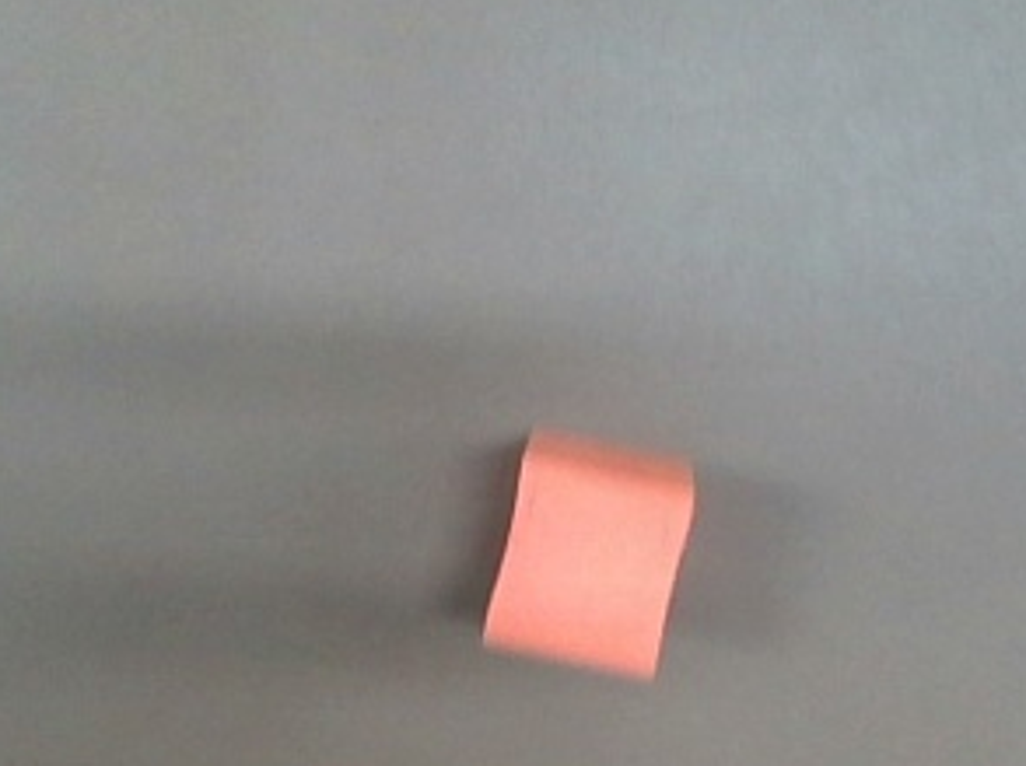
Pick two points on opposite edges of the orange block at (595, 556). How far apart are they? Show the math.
Physical size ≈ 5.6 cm
Edges: (509, 536), (673, 574)
Size in the image = sqrt((673 - 509)^2 + (574 - 536)^2) = 168 px
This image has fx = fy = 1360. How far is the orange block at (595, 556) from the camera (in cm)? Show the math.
Distance = focal length * physical size / size in the image = 1360 * 5.6 / 168 = 45.3 cm
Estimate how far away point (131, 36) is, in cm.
46.3
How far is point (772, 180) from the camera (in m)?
0.47
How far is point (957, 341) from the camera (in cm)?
48.4
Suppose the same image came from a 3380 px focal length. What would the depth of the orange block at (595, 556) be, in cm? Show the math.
Distance = focal length * physical size / size in the image = 3380 * 5.6 / 168 = 112.7 cm
